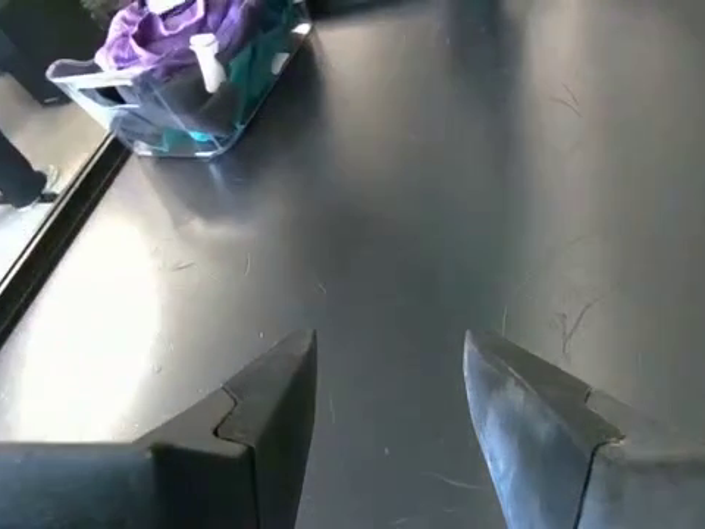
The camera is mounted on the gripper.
Question: Tell me the distance from the viewpoint to the point at <451, 68>. In cm, please. Just the number.
Answer: 41.2

Question: Depth estimate for the point at <221, 206>, please. In cm, please. Just the number.
Answer: 40.9

Question: i need the depth for the point at <306, 243>
In cm, please. Just the number.
Answer: 34.8

Question: Give the 3D distance separating the point at <279, 310> and the point at <306, 243>. In cm, please. Just the number.
Answer: 5.7

